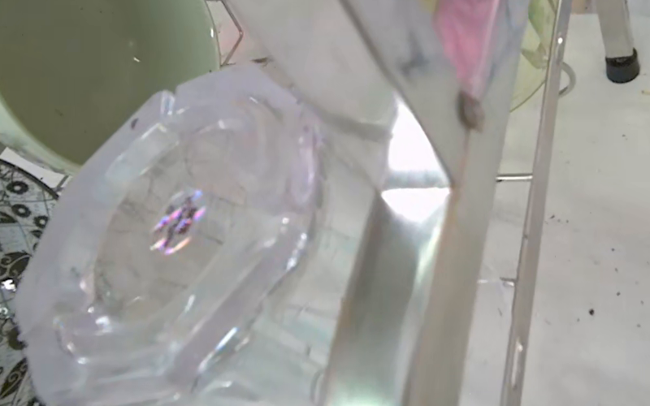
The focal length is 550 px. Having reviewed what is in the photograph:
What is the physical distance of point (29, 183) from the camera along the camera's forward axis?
0.252 metres

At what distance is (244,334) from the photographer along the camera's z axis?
3.62 inches

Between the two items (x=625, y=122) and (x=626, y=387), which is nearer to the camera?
(x=626, y=387)

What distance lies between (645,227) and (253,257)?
173 mm

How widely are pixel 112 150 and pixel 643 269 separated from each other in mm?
180

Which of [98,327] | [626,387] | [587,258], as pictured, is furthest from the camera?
[587,258]

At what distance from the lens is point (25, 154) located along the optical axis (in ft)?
0.835

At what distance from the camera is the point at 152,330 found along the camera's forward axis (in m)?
0.100

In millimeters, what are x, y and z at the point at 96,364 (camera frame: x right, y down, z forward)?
(-35, 24, 103)

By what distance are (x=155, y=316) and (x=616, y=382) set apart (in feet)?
0.513

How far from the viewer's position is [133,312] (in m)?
0.104

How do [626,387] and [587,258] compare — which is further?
[587,258]

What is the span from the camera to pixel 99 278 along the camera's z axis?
112 mm

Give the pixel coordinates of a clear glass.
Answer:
[179,243]

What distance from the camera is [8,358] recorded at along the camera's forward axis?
277 mm

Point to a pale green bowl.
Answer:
[77,32]

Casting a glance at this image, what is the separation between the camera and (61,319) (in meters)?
0.110

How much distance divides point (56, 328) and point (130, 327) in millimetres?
15

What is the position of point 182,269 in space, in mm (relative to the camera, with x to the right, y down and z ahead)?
(-23, 10, 104)
